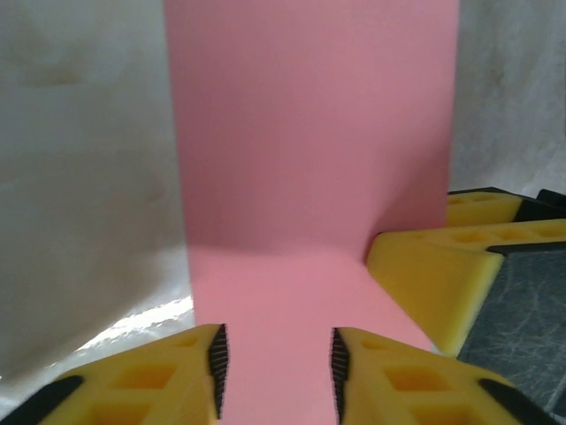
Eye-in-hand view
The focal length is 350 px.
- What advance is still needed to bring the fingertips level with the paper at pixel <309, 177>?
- Approximately 5.1 centimetres.
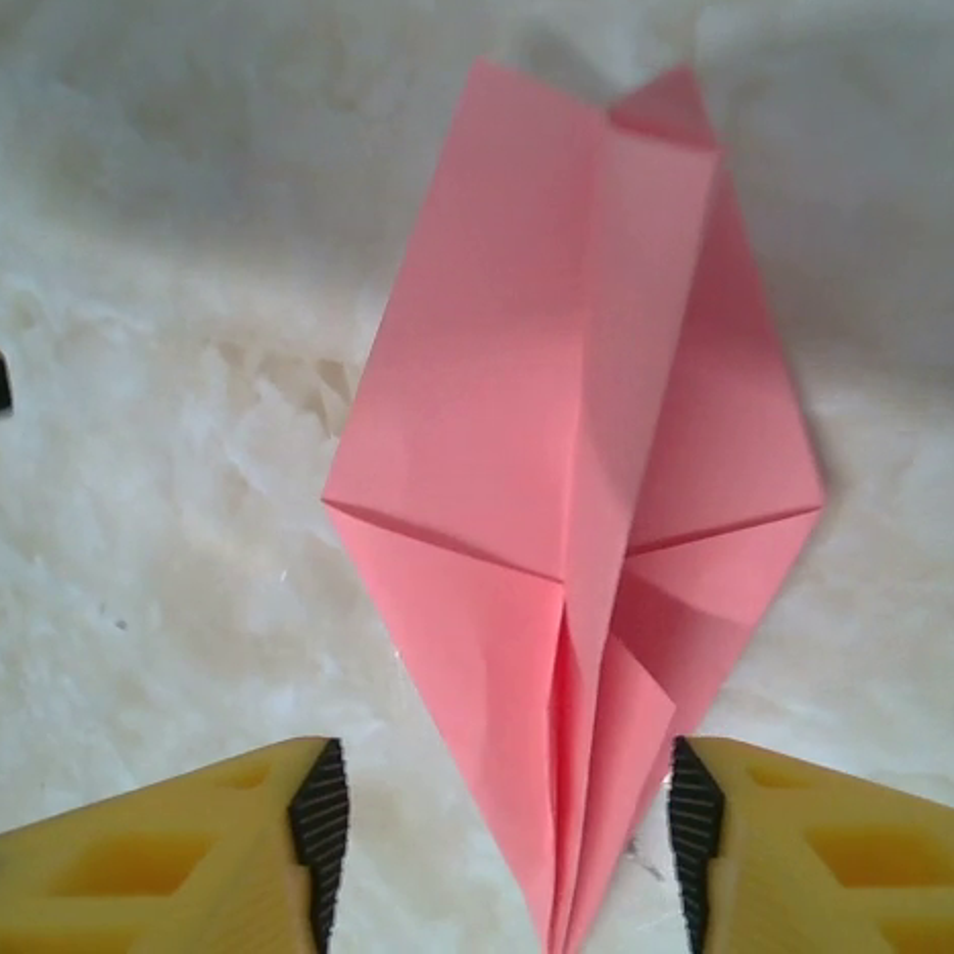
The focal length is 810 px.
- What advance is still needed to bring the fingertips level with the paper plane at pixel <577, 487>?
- Approximately 9.1 centimetres.
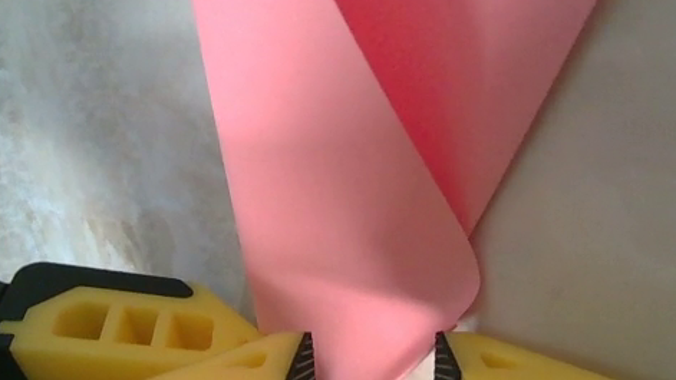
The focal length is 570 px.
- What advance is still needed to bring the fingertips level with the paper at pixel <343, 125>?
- Approximately 1.8 centimetres.
